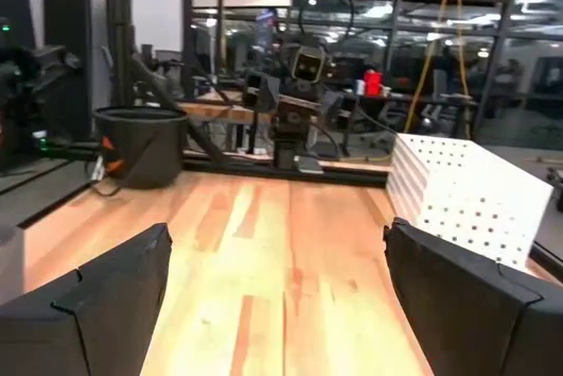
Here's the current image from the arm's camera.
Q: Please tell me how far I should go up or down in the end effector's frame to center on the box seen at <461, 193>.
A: 0.114 meters down.
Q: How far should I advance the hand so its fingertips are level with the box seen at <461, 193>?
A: 0.317 meters.
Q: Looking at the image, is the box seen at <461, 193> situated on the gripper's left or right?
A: Right.
